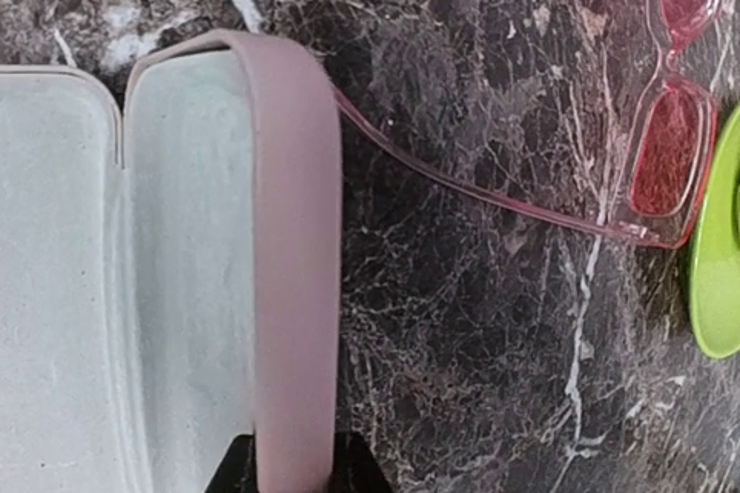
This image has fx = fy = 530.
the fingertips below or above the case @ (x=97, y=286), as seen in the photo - below
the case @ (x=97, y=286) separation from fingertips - 7.1 cm
